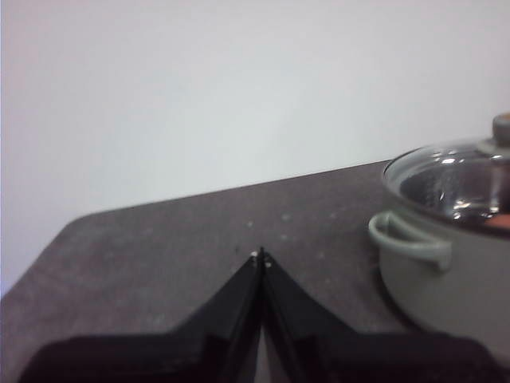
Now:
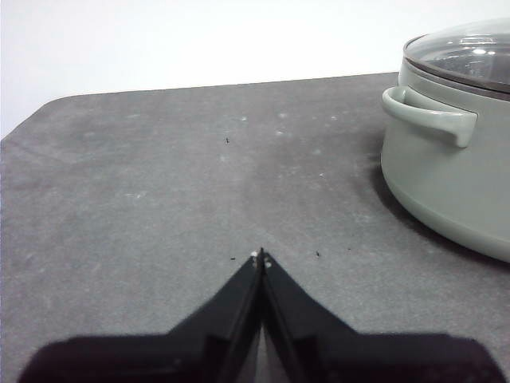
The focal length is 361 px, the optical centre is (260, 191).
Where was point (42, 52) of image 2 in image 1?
[64, 178]
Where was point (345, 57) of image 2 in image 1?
[337, 152]
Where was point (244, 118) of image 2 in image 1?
[250, 223]
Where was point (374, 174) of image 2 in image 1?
[377, 277]
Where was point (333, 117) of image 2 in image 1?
[332, 215]
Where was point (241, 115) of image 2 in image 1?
[247, 220]
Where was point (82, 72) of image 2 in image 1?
[100, 191]
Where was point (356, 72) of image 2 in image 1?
[349, 164]
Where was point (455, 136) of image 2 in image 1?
[436, 263]
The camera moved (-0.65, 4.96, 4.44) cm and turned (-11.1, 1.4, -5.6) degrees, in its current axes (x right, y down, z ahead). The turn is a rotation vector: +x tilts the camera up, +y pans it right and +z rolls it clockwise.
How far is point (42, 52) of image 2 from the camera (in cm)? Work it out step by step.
Match in image 1: (64, 178)
Lens distortion: small
Corrected for the turn = (64, 178) rotated by (11.1, -1.4, 5.6) degrees = (52, 85)
Parallax in y = 85 - 52 = 33 px
Pixels from centre = 85 - 191 = -106 px
Depth = (focal length × move down - pixels from centre × move ahead) / parallax = (361 × 4.96 - (-106) × 4.44) / 33 = (1790.56 - (-470.64)) / 33 = 2261.2 / 33 = 68.5 cm
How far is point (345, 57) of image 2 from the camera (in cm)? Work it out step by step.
Match in image 1: (337, 152)
Lens distortion: small
Corrected for the turn = (337, 152) rotated by (11.1, -1.4, 5.6) degrees = (338, 87)
Parallax in y = 87 - 57 = 30 px
Pixels from centre = 87 - 191 = -104 px
Depth = (focal length × move down - pixels from centre × move ahead) / parallax = (361 × 4.96 - (-104) × 4.44) / 30 = (1790.56 - (-461.76)) / 30 = 2252.32 / 30 = 75.1 cm
